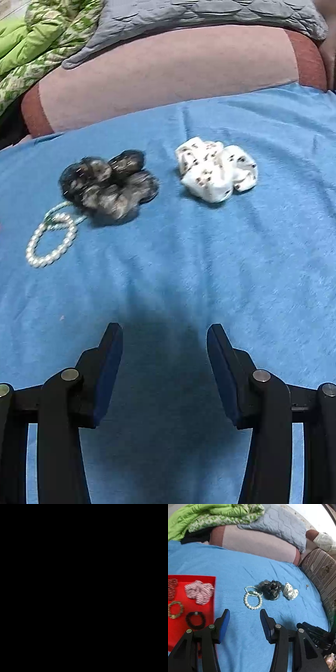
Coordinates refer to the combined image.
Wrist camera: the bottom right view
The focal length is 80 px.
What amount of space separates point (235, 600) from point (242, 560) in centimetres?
26.0

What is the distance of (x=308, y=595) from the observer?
43.5cm

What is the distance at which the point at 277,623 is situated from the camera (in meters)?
0.24

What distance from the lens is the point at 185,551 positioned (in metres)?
0.30

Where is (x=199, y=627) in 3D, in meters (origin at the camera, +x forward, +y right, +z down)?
(0.147, -0.128, 0.099)

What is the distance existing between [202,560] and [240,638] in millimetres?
366

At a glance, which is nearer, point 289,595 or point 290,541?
point 289,595

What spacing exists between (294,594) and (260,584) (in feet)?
0.54

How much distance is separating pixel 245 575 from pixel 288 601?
8.85 inches

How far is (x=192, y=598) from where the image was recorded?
0.613 ft

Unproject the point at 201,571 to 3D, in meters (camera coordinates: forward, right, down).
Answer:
(0.271, -0.204, -0.071)

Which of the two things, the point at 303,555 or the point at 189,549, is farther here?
the point at 303,555

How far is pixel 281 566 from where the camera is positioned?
54.0 cm

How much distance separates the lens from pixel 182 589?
0.614ft

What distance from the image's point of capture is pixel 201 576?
21.6cm

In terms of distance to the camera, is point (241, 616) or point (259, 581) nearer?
point (241, 616)

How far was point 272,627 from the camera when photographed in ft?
0.25
